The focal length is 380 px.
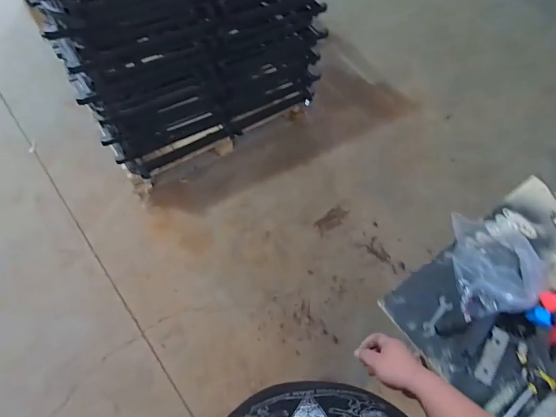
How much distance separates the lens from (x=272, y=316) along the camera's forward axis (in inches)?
62.12

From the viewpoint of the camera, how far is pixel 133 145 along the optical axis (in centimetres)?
167.9

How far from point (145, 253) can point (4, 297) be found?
58.8 centimetres

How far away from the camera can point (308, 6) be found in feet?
5.746

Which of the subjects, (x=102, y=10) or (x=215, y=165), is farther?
(x=215, y=165)

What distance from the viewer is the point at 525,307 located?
805mm

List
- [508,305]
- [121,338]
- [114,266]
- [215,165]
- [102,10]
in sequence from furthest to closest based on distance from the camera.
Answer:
[215,165] > [114,266] > [121,338] > [102,10] > [508,305]

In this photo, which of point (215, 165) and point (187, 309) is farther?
point (215, 165)

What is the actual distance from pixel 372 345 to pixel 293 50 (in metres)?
1.622

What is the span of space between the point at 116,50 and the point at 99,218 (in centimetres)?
77.9

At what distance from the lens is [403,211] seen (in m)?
1.730

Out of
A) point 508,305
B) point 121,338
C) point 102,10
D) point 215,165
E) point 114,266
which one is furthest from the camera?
point 215,165

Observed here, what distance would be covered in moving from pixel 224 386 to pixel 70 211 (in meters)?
1.076

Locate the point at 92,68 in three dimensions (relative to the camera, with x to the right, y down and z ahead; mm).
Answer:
(-640, -483, 1321)

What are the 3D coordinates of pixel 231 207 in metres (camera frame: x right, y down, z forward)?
(-0.212, -0.004, 1.754)

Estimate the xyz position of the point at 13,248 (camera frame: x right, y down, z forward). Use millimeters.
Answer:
(-1183, 181, 1724)

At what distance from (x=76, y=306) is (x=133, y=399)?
1.491 feet

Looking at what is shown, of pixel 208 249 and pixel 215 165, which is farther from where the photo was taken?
pixel 215 165

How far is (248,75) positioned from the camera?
2089 mm

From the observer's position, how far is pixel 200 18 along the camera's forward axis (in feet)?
5.058

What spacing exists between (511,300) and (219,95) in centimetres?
131.6

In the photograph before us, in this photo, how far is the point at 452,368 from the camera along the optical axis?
78.0 cm

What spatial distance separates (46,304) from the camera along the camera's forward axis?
1.598 m
